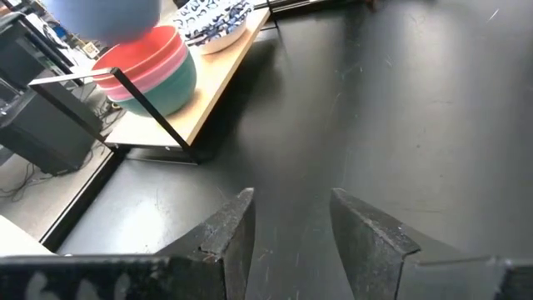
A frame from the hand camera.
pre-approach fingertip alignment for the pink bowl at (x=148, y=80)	18 cm to the left, 2 cm up
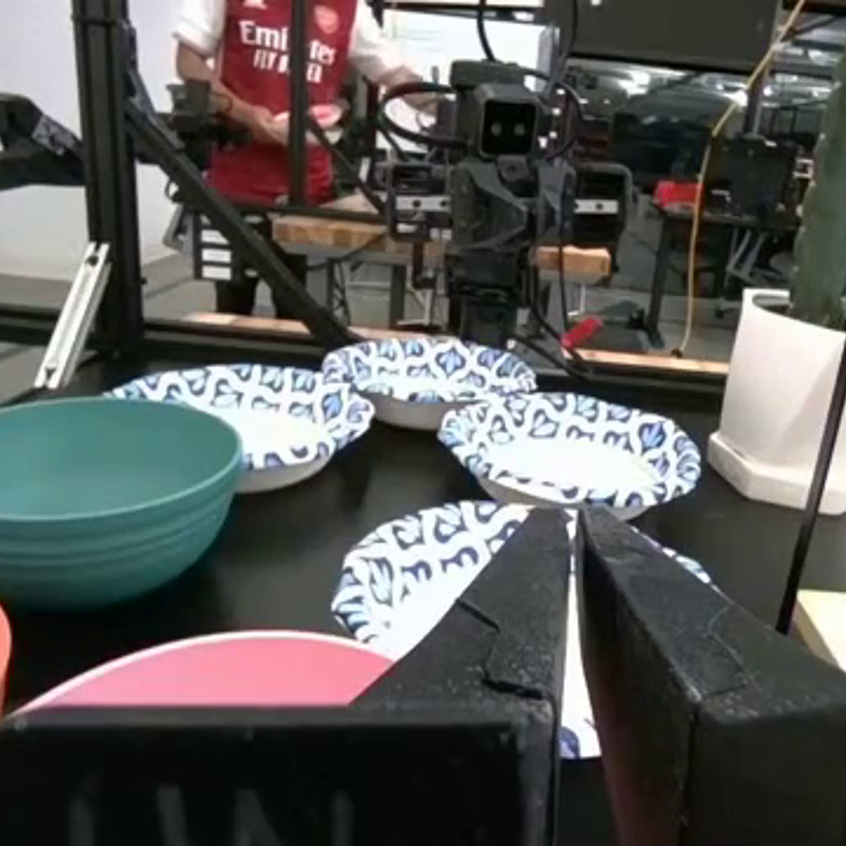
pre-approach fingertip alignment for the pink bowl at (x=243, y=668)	10 cm to the left, 11 cm down
